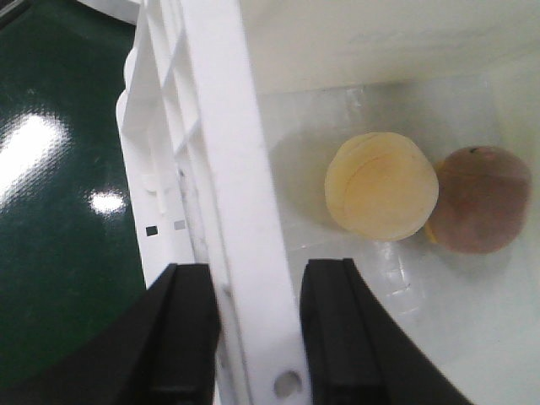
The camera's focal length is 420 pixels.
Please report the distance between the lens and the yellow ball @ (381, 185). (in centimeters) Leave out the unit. 30.1
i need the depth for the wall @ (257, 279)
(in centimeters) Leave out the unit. 9.0
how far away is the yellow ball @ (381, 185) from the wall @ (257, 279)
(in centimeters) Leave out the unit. 23.0
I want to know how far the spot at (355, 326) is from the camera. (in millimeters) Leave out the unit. 80
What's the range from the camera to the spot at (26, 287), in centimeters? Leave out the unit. 33.6
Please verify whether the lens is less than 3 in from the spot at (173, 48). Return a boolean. false
